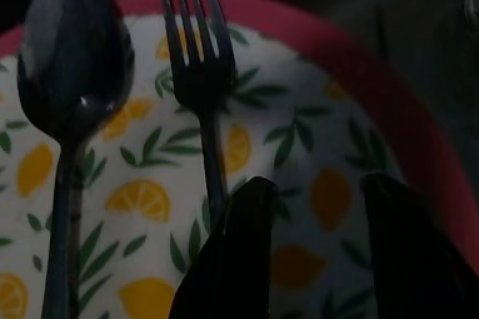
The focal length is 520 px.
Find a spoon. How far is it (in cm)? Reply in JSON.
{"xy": [74, 60], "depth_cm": 18.7}
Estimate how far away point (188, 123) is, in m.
0.184
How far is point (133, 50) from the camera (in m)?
0.200
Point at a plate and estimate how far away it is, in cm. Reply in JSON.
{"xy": [319, 116], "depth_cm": 17.7}
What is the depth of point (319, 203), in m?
0.164
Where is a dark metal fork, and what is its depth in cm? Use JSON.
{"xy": [205, 74], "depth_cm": 18.8}
